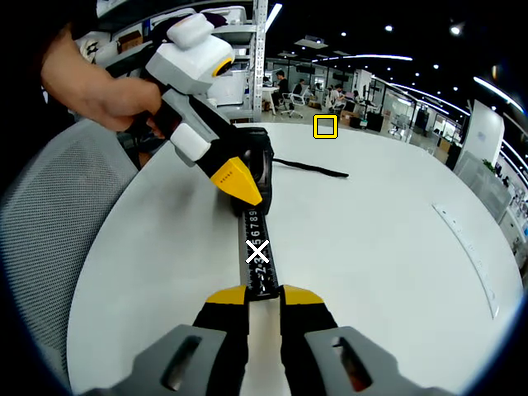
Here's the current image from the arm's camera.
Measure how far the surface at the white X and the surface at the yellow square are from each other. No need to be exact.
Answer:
56 centimeters.
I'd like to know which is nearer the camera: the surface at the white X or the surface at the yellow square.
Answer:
The surface at the white X.
